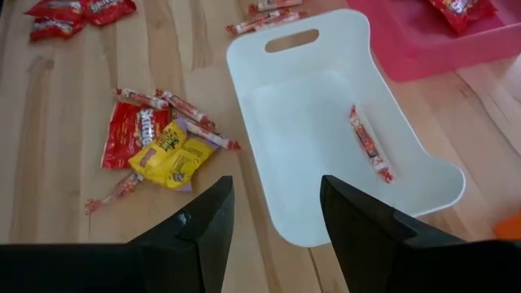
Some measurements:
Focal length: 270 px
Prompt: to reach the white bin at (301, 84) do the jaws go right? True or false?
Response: true

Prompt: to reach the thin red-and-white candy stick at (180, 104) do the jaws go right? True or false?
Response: false

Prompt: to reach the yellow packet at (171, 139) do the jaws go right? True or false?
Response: false

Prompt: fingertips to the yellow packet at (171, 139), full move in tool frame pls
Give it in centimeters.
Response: left by 10, down by 4, forward by 17

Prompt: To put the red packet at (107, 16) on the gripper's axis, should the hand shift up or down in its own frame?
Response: up

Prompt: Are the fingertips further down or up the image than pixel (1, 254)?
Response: up

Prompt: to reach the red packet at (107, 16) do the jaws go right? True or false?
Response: false

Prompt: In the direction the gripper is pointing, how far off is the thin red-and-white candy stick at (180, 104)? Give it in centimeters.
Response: 21

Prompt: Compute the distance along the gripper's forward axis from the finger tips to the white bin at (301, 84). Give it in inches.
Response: 9

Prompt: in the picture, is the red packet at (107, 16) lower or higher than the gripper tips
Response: higher

